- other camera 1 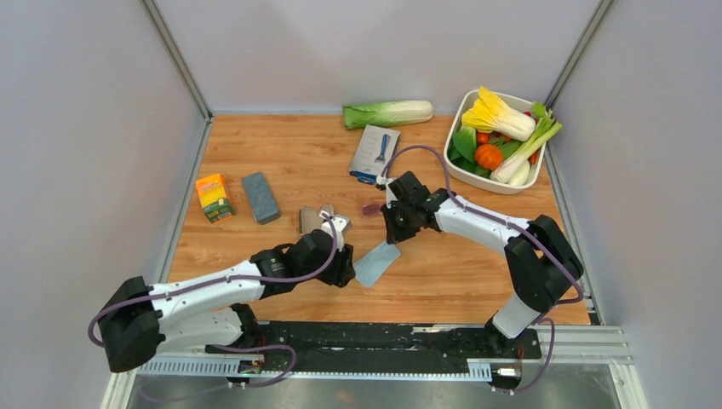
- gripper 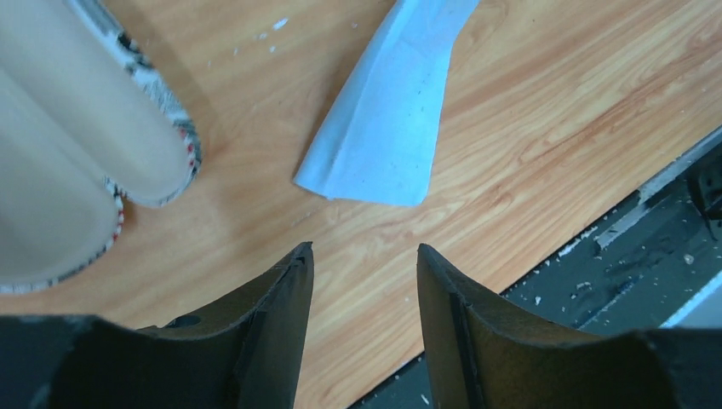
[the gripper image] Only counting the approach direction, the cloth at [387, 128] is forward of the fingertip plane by 8.8cm.
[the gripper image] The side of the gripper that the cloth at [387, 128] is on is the right.
